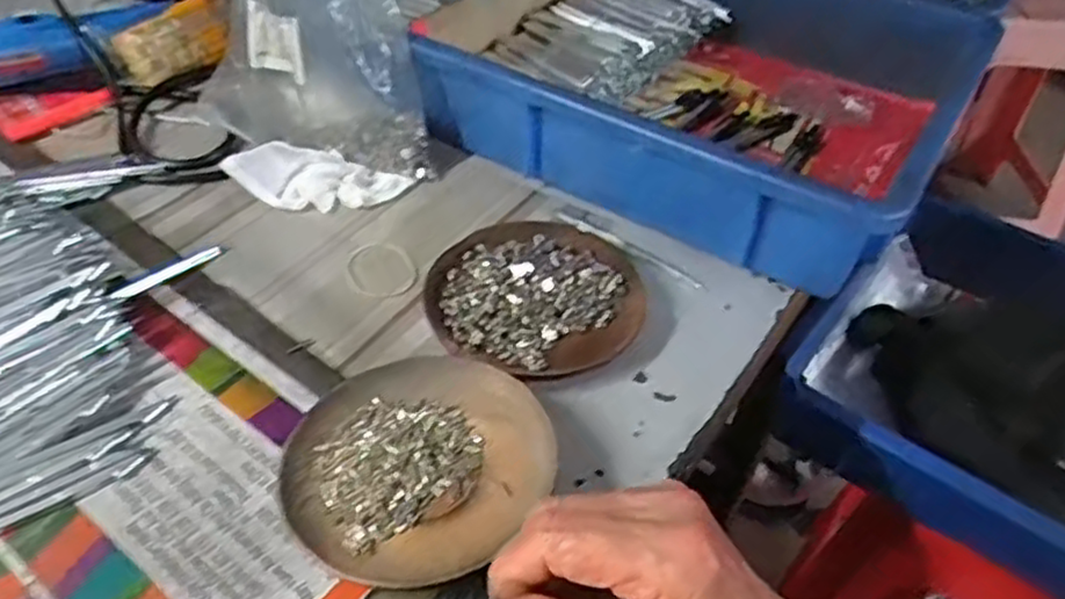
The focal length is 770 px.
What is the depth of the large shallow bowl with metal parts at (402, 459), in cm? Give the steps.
Opposite edges: (279, 473), (556, 471)
True size: about 12.2 cm
Apparent size = sqrt((556 - 279)^2 + (473 - 471)^2) = 277 px
Depth = focal length * true size / apparent size = 770 * 12.2 / 277 = 33.9 cm
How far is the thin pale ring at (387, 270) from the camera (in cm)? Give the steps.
Opposite edges: (345, 270), (419, 270)
True size: about 4.2 cm
Apparent size = 419 - 345 = 74 px
Depth = focal length * true size / apparent size = 770 * 4.2 / 74 = 43.7 cm
